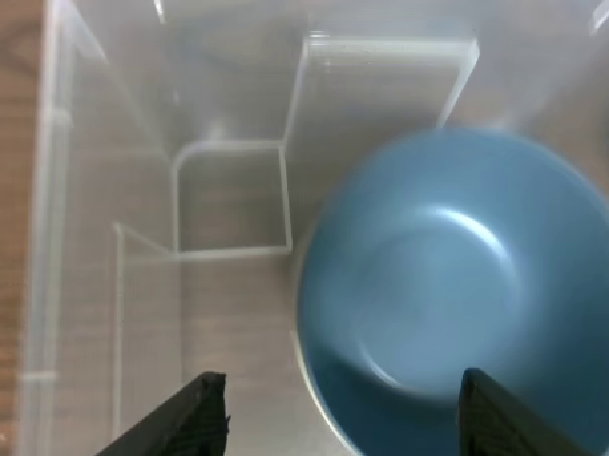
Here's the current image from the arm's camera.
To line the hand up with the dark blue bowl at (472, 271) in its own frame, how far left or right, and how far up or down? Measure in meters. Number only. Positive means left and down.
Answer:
[-0.083, 0.056]
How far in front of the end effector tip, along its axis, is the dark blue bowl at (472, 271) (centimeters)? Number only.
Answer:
14.9
